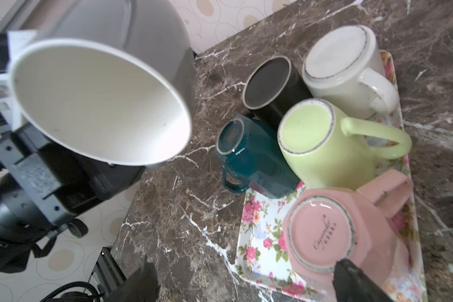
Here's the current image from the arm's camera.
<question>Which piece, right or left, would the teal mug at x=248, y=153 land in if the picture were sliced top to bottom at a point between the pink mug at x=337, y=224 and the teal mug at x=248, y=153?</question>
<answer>Left.</answer>
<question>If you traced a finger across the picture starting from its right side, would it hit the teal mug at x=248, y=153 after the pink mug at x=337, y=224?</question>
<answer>Yes.</answer>
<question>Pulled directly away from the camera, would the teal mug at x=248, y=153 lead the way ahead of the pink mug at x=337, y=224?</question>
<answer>Yes.</answer>
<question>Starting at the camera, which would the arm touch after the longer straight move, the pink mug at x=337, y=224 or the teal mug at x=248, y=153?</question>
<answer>The teal mug.</answer>
